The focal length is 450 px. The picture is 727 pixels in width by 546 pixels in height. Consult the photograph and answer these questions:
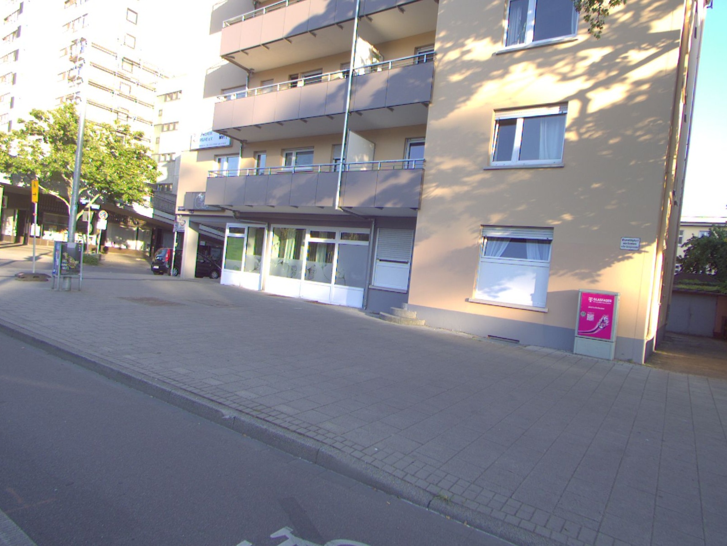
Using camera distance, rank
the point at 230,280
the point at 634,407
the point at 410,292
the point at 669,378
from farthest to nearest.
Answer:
the point at 230,280 → the point at 410,292 → the point at 669,378 → the point at 634,407

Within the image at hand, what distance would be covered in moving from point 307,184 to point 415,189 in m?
4.03

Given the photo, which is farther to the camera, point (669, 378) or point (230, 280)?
point (230, 280)

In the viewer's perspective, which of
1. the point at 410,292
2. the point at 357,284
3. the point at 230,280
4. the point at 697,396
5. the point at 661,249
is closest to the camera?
the point at 697,396

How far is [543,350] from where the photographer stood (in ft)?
31.5

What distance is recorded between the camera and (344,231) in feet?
51.5

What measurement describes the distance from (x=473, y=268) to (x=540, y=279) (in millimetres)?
1618

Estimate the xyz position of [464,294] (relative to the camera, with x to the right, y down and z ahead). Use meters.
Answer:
(2.56, 0.51, 11.19)

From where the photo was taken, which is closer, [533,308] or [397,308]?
[533,308]

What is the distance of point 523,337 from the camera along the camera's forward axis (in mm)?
10209

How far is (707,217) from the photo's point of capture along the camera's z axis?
5106cm

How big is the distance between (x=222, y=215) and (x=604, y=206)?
15.1m

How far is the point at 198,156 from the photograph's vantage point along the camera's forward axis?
2082 cm

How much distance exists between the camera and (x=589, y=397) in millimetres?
6100

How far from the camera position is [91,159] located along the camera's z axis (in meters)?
31.6

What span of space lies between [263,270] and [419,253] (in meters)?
8.06

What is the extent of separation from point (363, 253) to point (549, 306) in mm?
6831

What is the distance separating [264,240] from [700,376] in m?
14.7

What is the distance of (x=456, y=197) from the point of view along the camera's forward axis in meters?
11.4

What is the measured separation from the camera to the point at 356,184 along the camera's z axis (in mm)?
13235

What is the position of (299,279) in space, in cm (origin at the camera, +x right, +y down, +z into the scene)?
(-236, 22, 1687)

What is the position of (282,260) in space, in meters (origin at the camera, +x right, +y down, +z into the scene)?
(-3.11, -0.44, 17.51)

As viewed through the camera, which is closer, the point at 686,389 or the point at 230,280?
the point at 686,389
